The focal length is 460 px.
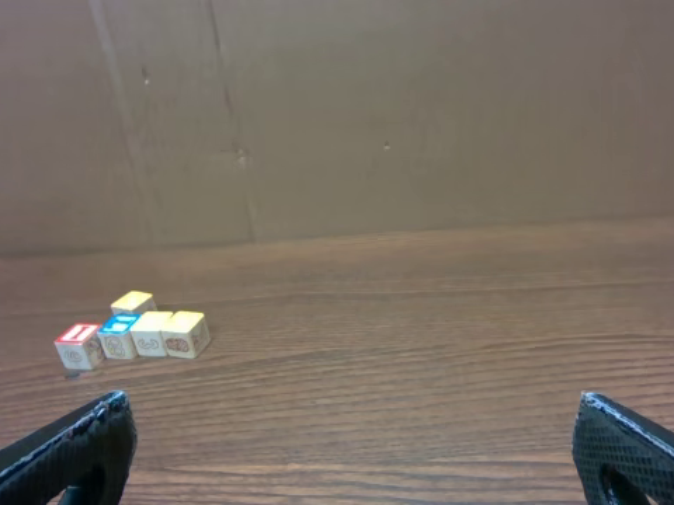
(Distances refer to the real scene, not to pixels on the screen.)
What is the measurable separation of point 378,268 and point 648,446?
469mm

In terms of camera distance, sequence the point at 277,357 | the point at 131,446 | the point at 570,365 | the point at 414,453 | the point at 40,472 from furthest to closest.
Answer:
the point at 277,357 > the point at 570,365 > the point at 414,453 > the point at 131,446 > the point at 40,472

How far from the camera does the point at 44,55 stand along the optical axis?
56.3 centimetres

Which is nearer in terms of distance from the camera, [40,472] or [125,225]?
[40,472]

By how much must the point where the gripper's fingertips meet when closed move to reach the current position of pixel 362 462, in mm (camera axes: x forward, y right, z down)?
(207, 15, 105)

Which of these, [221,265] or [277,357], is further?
[221,265]

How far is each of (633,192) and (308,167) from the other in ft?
1.425

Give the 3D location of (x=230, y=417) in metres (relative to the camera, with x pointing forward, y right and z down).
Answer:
(0.352, -0.081, 0.127)

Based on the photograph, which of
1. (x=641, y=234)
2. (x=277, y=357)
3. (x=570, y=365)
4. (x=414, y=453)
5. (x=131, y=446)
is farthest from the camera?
(x=641, y=234)

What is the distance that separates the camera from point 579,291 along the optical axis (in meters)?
0.453

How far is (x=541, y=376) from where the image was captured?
0.354m

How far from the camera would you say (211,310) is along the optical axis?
1.626 feet

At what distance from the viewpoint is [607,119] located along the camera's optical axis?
552 mm

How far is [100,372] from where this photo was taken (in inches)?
16.44

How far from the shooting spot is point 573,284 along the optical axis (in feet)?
1.533

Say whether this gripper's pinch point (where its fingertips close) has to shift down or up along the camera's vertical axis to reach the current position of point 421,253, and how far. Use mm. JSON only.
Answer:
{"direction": "up", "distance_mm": 34}

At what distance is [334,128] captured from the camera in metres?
0.577

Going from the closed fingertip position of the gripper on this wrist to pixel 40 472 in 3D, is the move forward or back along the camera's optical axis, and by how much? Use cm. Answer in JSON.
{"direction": "back", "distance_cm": 2.6}

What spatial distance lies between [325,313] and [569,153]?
0.379 metres

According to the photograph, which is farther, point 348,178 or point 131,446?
point 348,178

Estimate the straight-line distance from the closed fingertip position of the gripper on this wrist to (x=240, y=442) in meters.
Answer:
0.265

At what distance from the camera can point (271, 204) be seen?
0.628 meters

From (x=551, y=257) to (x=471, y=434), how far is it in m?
0.288

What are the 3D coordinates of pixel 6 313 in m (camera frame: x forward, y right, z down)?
(0.534, -0.381, 0.070)

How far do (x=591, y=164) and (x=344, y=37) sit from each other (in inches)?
13.91

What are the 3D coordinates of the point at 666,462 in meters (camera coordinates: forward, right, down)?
(0.066, 0.049, 0.032)

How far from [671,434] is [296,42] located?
0.551 m
